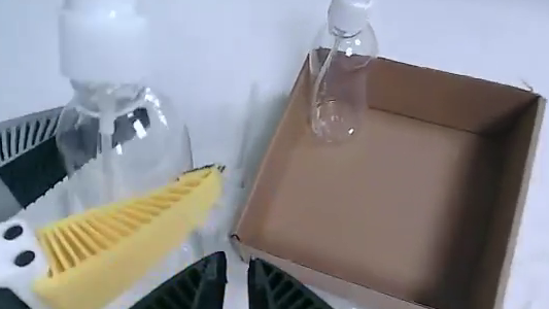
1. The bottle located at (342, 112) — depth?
The bottle located at (342, 112) sits about 13.4 inches away.
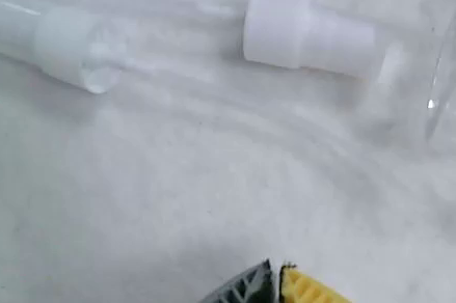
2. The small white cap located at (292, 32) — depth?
The small white cap located at (292, 32) sits about 5.8 inches away.
